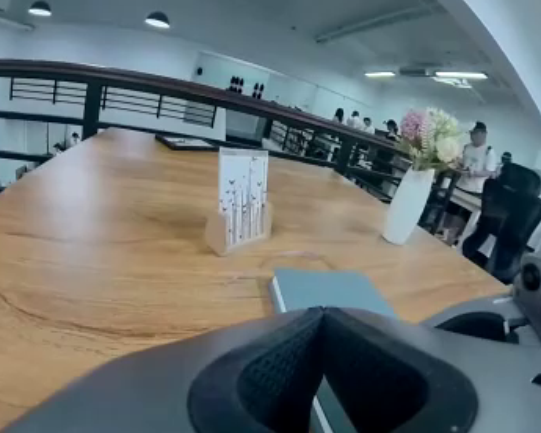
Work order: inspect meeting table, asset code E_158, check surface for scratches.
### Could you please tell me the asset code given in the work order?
The asset code is E_158.

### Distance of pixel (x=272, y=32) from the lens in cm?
approximately 451 cm

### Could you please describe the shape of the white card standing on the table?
The card is an upright rectangle.

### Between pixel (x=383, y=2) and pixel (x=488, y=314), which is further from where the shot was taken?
pixel (x=383, y=2)

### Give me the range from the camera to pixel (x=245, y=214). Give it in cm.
approximately 36 cm

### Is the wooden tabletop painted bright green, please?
No, it isn't.

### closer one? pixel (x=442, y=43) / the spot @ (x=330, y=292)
the spot @ (x=330, y=292)

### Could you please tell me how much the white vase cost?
I'm sorry, but the photo can't tell me the vase's price.

